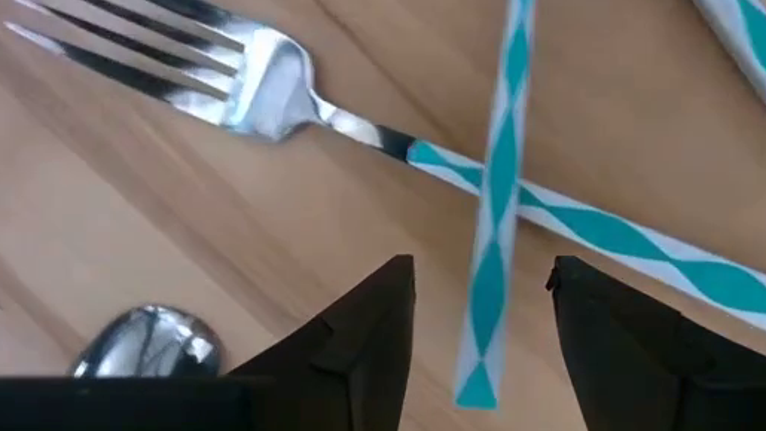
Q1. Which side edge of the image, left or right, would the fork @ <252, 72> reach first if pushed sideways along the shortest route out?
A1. left

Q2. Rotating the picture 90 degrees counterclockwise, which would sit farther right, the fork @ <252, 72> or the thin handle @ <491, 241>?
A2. the thin handle

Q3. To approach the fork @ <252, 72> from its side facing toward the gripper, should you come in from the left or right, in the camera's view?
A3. right

